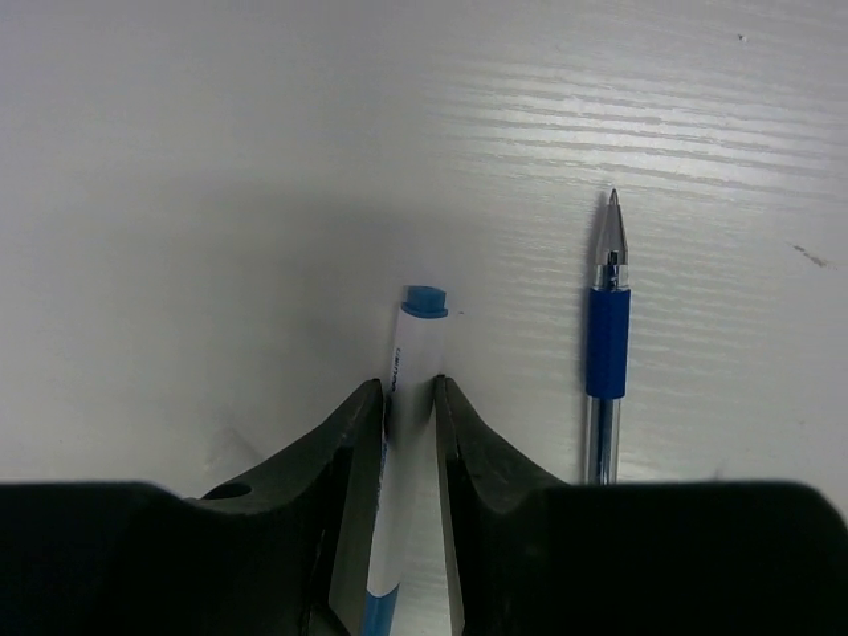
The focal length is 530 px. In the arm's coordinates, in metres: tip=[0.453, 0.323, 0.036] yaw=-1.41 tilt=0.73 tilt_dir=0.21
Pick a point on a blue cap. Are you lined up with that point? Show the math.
Blue cap: pixel (425, 301)
Going straight down, the gripper lands at: (408, 389)
Offset right in the image ≈ 0.006 m
Offset up in the image ≈ 0.025 m
Image right, in the arm's axes = (cos(yaw), sin(yaw)) = (cos(-1.41), sin(-1.41)) = (0.160, -0.987)
Image up, in the arm's axes = (-sin(yaw), cos(yaw)) = (0.987, 0.160)
Move = offset right × image right + offset up × image up = 0.006 × (0.160, -0.987) + 0.025 × (0.987, 0.160) = (0.026, -0.002) m
Goal = tip + move = (0.453, 0.323) + (0.026, -0.002) = (0.479, 0.321) m
Distance to move = √(0.026² + (-0.002)²) = 0.026 m
Lined up (within 0.02 m)? 0.026 ≥ 0.02, so no
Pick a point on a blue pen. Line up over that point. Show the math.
Blue pen: pixel (607, 327)
Going straight down, the gripper lands at: (408, 389)
Offset right in the image ≈ 0.054 m
Offset up in the image ≈ 0.019 m
Image right, in the arm's axes = (cos(yaw), sin(yaw)) = (cos(-1.41), sin(-1.41)) = (0.160, -0.987)
Image up, in the arm's axes = (-sin(yaw), cos(yaw)) = (0.987, 0.160)
Move = offset right × image right + offset up × image up = 0.054 × (0.160, -0.987) + 0.019 × (0.987, 0.160) = (0.027, -0.050) m
Goal = tip + move = (0.453, 0.323) + (0.027, -0.050) = (0.480, 0.273) m
Distance to move = √(0.027² + (-0.050)²) = 0.057 m
Lined up before the move (within 0.02 m)? 0.057 ≥ 0.02, so no
